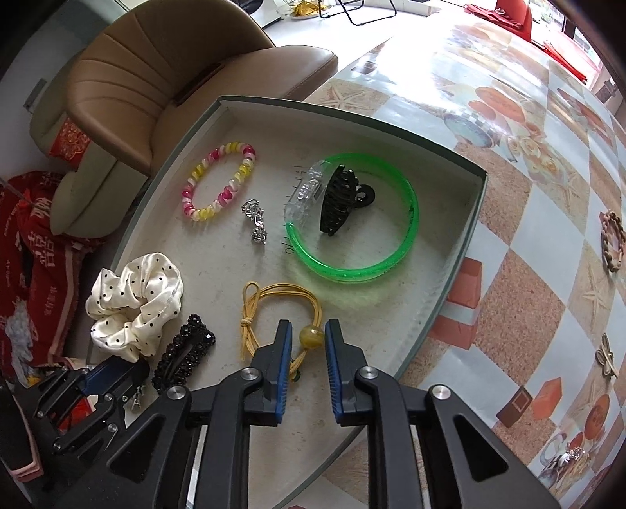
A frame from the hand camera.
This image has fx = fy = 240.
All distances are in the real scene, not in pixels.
Measured point to point, point (143, 285) and point (358, 70) are 0.262 m apart.
Judging by eye, point (280, 157) is 0.160 m from the camera.
The depth of point (358, 70) is 0.168 m.
How much farther point (367, 88) is than point (245, 330) from the camera: 0.027 m.
